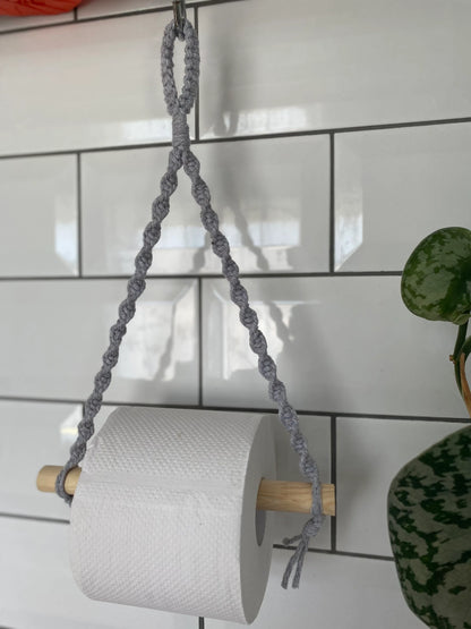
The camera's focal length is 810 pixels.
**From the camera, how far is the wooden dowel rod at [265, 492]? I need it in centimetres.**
I'd say 45.6 centimetres.

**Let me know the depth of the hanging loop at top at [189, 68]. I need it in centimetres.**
Estimated at 46.5 centimetres.

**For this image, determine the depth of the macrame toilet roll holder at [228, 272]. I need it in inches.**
Its depth is about 18.3 inches.

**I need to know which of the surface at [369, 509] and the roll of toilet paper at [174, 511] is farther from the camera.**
I think the surface at [369, 509].

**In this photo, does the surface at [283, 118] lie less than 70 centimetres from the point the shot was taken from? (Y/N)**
Y.

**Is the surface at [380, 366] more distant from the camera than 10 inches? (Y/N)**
Y.

